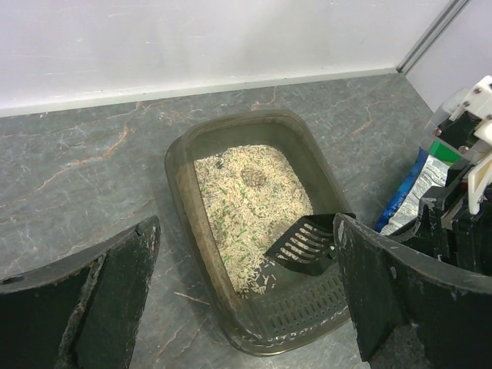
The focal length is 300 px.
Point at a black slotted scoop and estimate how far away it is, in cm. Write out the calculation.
Pixel: (303, 250)
Edge pixels: (300, 217), (300, 272)
Size in the image = 272 - 217 = 55 px
Real size ≈ 8.3 cm
Distance from the camera = focal length · real size / size in the image = 300 · 8.3 / 55 = 45.3 cm
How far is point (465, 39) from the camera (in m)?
0.733
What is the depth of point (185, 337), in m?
0.411
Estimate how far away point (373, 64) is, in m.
0.837
